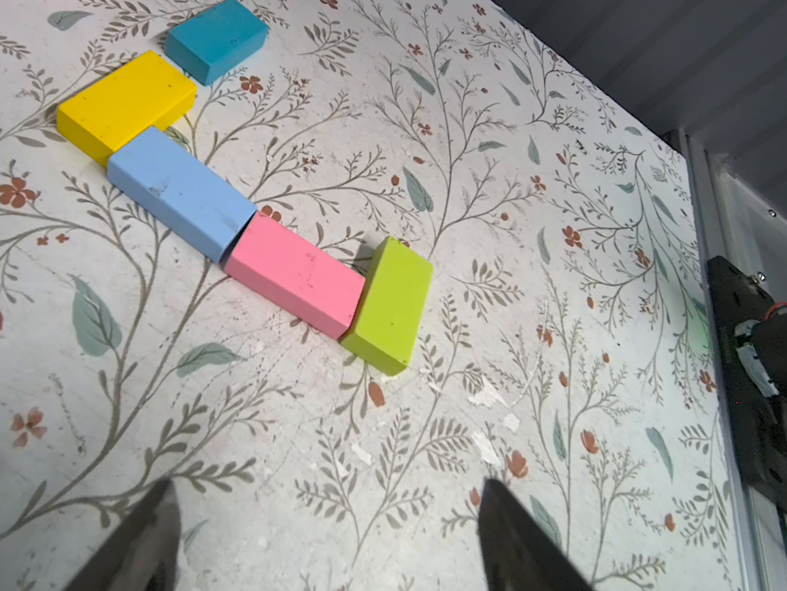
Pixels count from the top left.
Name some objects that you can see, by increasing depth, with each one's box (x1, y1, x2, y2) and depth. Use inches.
1. blue block: [107, 127, 256, 263]; 7.8 in
2. yellow block: [56, 51, 197, 168]; 7.9 in
3. pink block: [224, 213, 365, 339]; 8.0 in
4. green block: [340, 238, 433, 376]; 8.3 in

